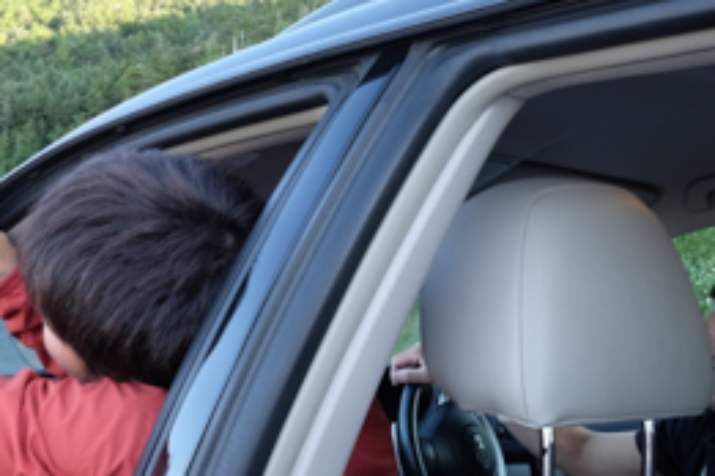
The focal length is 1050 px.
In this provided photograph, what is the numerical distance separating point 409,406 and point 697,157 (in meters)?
0.92

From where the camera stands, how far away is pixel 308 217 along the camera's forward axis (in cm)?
118

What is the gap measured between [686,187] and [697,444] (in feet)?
2.26

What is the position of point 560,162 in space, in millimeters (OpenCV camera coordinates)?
(469, -180, 2560)

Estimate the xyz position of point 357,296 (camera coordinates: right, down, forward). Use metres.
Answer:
(0.00, 0.06, 1.16)

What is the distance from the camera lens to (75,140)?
176 cm

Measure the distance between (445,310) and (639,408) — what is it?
9.8 inches

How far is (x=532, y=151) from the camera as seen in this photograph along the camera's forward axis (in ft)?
7.46

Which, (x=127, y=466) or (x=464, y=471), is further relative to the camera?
(x=464, y=471)

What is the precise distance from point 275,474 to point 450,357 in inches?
12.0

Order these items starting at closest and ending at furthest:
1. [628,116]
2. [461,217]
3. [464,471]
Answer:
1. [461,217]
2. [628,116]
3. [464,471]

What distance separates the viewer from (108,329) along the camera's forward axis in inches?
50.7

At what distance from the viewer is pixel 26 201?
6.24 feet

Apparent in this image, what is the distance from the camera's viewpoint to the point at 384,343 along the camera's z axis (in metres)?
1.18

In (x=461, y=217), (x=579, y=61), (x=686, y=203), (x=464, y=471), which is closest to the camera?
(x=579, y=61)

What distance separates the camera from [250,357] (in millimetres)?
1134

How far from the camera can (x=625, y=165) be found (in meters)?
2.69

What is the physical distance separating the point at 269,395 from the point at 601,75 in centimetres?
51

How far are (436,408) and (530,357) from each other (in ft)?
4.49

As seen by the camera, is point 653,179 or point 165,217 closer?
point 165,217

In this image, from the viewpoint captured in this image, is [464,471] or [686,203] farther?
[686,203]

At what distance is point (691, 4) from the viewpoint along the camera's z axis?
1001mm

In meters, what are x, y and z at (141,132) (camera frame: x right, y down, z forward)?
(-0.35, -0.17, 1.67)
